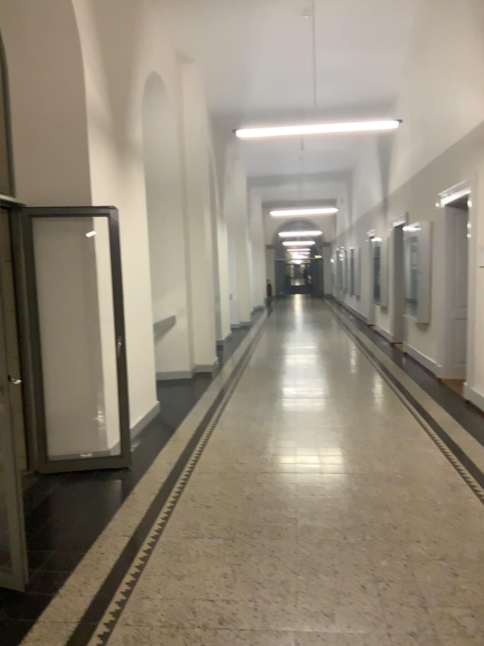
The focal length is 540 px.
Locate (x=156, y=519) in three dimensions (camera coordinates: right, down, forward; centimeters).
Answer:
(-54, 130, 340)

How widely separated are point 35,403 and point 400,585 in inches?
120

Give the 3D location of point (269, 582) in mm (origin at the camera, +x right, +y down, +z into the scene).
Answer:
(145, 1339, 2688)

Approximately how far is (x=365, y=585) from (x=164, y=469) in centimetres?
196

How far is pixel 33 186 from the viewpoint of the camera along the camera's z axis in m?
4.25

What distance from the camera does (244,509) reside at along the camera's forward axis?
3504 mm

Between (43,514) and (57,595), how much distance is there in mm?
950

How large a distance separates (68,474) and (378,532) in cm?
237

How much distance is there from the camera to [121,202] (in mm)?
4867

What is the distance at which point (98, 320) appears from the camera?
4383 mm

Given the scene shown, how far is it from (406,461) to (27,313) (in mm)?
3205

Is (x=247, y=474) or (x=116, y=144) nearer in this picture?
(x=247, y=474)

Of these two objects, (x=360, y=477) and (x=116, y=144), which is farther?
(x=116, y=144)

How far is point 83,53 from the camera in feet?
14.3

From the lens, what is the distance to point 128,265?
500 centimetres

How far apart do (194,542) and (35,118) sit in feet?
11.0

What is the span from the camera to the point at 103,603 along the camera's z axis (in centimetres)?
258

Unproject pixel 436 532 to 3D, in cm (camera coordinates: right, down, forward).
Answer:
(114, 127, 313)

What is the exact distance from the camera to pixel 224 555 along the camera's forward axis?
2.95 m

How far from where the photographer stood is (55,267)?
4336 mm
